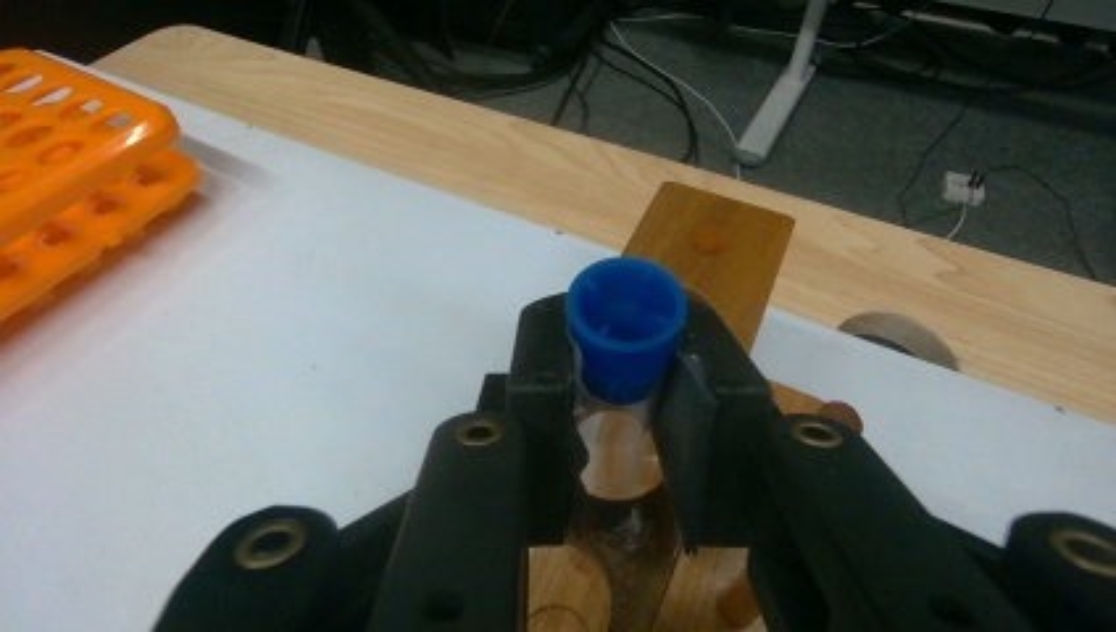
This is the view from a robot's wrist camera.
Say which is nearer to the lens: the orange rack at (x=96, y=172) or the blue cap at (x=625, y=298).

the blue cap

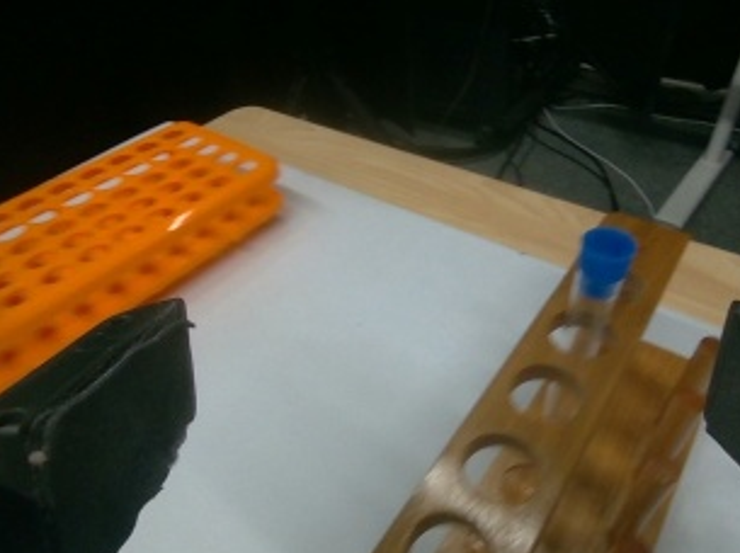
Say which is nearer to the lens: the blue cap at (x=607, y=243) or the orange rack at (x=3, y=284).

the blue cap

